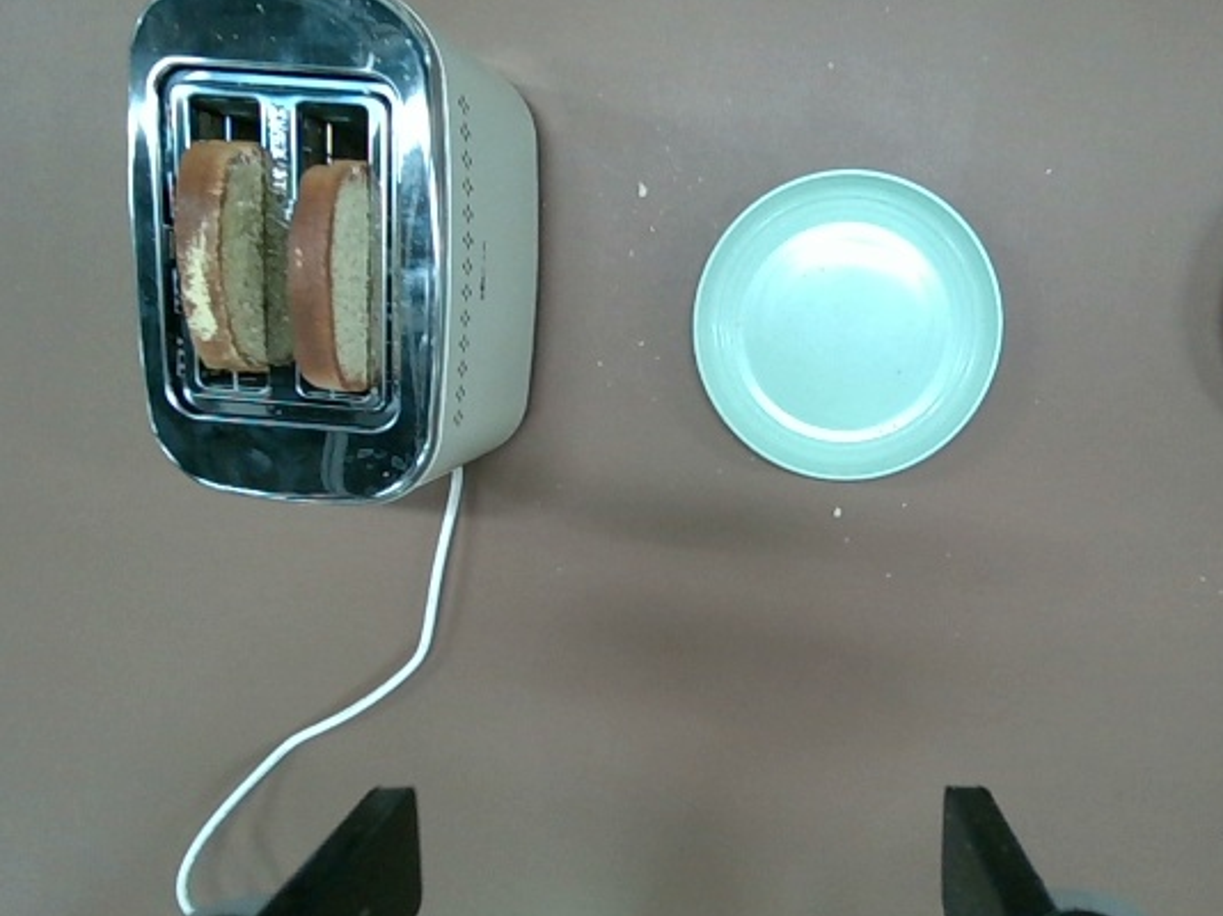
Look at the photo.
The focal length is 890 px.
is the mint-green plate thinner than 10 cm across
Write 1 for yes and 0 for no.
0
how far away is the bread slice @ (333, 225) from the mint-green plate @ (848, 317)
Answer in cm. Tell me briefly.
Best guess: 32.1 cm.
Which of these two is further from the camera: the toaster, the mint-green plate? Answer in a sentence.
The mint-green plate is farther.
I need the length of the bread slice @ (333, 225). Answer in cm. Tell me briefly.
close to 10.1 cm
